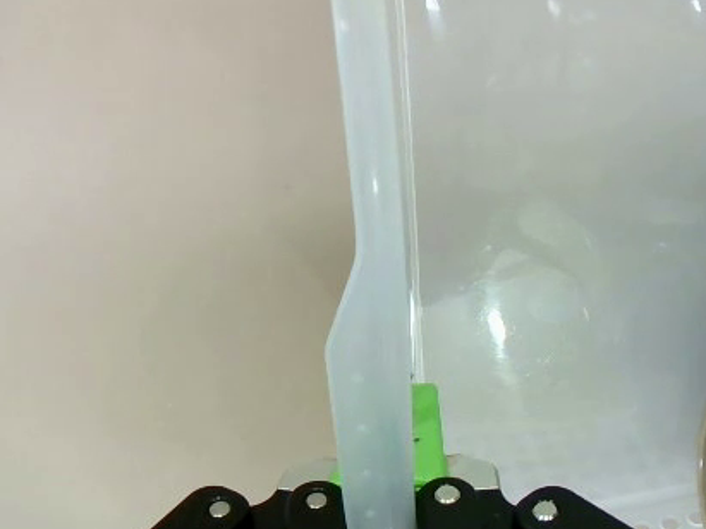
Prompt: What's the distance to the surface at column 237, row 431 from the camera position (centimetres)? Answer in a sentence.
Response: The surface at column 237, row 431 has a depth from the camera of 30.9 cm.

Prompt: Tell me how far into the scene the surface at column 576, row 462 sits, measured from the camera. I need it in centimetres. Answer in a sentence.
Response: From the viewpoint of this photo, the surface at column 576, row 462 is 26.0 cm away.

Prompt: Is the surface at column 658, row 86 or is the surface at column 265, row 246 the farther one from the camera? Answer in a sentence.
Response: Comparing how far the surface at column 658, row 86 and the surface at column 265, row 246 are from the camera, the farther is the surface at column 265, row 246.

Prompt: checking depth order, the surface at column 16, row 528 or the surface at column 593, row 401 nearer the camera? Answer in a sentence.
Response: Depth-wise, of the surface at column 16, row 528 and the surface at column 593, row 401, the nearer is the surface at column 593, row 401.

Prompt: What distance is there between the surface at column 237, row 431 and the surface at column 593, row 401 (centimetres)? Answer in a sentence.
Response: The distance from the surface at column 237, row 431 to the surface at column 593, row 401 is 17.5 cm.

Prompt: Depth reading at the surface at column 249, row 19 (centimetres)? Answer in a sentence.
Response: From the viewpoint of this photo, the surface at column 249, row 19 is 23.7 cm away.

